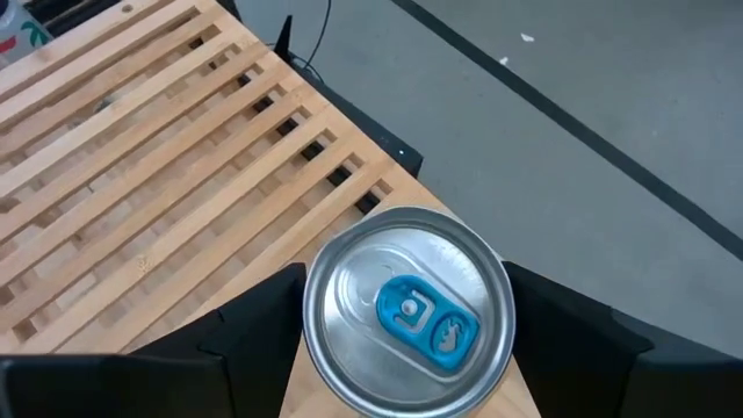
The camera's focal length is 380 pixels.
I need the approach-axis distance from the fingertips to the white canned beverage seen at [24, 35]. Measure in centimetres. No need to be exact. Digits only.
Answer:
27
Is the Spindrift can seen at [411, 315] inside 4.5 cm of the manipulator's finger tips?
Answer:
yes
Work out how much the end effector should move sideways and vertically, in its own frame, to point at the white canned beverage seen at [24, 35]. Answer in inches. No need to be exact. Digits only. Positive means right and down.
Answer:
(-12, -3)
